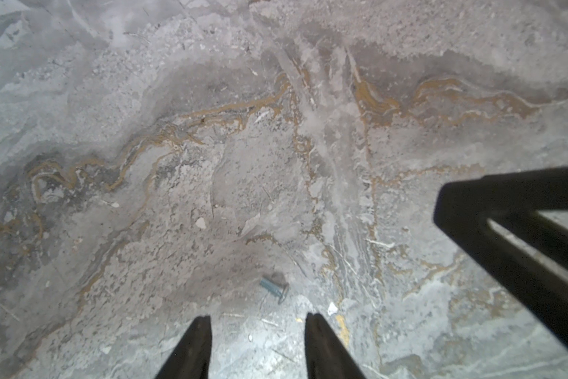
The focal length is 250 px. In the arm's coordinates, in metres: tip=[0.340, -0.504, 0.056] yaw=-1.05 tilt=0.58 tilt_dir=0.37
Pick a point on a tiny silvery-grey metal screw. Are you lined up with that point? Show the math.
Tiny silvery-grey metal screw: pixel (275, 289)
Going straight down, the gripper lands at: (252, 293)
Gap right in the image ≈ 0.013 m
Gap up in the image ≈ 0.002 m
Image right, in the arm's axes = (cos(yaw), sin(yaw)) = (cos(-1.05), sin(-1.05)) = (0.498, -0.867)
Image up, in the arm's axes = (-sin(yaw), cos(yaw)) = (0.867, 0.498)
Move = gap right * image right + gap up * image up = 0.013 * (0.498, -0.867) + 0.002 * (0.867, 0.498) = (0.008, -0.010) m
Goal = tip + move = (0.340, -0.504) + (0.008, -0.010) = (0.348, -0.514) m
Length of the move = sqrt(0.008^2 + (-0.010)^2) = 0.013 m
Lined up (within 0.02 m)? 0.013 < 0.02, so yes
